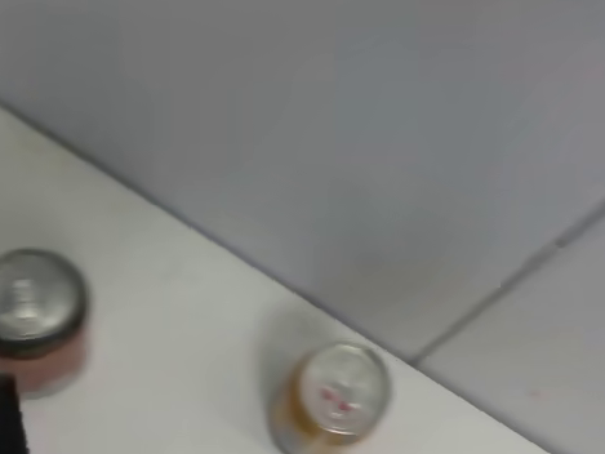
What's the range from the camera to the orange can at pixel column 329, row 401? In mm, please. 461
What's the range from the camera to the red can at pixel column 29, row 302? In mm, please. 447
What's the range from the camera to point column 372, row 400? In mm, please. 463
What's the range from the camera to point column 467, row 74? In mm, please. 362
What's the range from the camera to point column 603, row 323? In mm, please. 443
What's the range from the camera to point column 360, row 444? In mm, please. 542
